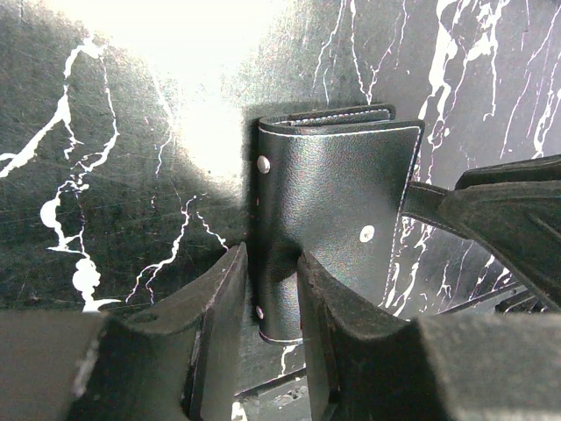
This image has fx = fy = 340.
[request] Camera distance of point (364,189)?
[reply] Approximately 14.6 cm.
[request] Compute the depth of point (322,228) in camera coordinates.
[reply] Looks like 14.3 cm.
[request] Is point (160,255) less than 30 cm out from the lens? Return a boolean.
[reply] True
[request] checking depth order, point (182,18) or point (126,262) nearer the camera?
[reply] Point (182,18) is the nearer one.
[request] Compute the depth of point (399,134) in camera coordinates.
[reply] That's 14.4 cm.
